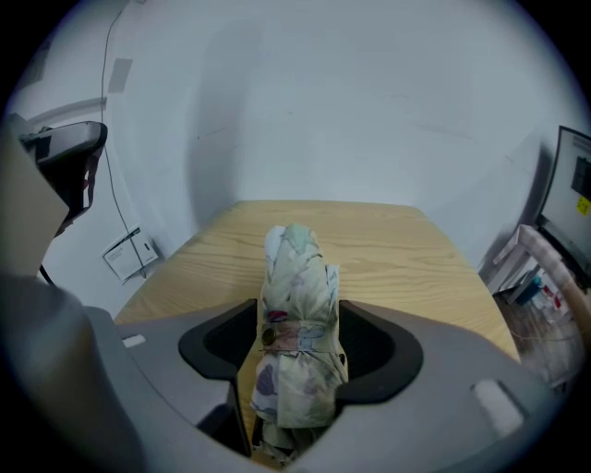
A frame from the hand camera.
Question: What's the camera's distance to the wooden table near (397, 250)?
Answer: roughly 8.7 in

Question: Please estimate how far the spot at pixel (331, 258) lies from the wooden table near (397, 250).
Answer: roughly 4.9 in

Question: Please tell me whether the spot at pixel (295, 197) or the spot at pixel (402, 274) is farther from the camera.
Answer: the spot at pixel (295, 197)

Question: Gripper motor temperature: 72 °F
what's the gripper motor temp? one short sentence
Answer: The gripper motor temperature is 72 °F.

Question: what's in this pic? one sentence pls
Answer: A gripper is holding a folded, floral-patterned fabric item, which looks like a compact umbrella, over a light wooden table.

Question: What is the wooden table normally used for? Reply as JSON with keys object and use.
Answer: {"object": "wooden table", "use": "holding items or providing a flat surface to work on"}

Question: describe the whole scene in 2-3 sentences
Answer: A fisheye wrist view shows grey and black gripper jaws around a folded fabric bundle with a floral print, above a light wood tabletop. Behind the table is a plain pale wall with a cable and a white box-like fitting on the left. A screen is partly visible at the right edge, with some clutter below it, and another grey and black device is at the left.

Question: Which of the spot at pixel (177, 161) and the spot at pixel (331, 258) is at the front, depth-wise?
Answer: the spot at pixel (331, 258)

